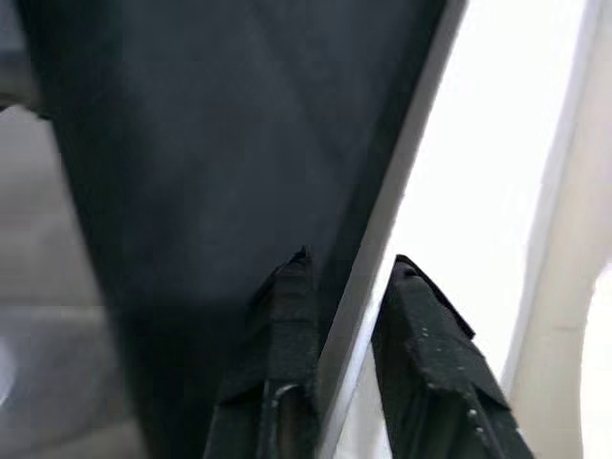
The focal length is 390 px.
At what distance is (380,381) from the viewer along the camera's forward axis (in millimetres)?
76

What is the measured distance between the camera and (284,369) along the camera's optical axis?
63 mm

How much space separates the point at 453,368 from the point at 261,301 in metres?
0.04

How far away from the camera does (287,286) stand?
7.2 centimetres

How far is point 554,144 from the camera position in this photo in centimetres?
18.3

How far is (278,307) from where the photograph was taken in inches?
2.85

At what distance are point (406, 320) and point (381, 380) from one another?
0.01m

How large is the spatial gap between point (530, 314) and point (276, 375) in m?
0.15

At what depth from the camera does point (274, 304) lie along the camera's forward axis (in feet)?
0.24

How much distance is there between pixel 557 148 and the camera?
0.603 ft

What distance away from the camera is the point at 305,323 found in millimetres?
69

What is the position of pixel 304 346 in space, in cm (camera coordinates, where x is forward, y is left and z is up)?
(6.5, 0.0, -2.1)

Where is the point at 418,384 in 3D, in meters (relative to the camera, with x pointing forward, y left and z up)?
(0.062, -0.018, -0.026)

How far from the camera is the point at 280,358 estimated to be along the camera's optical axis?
0.07m

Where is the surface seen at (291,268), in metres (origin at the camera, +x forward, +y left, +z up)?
(0.075, 0.003, -0.008)
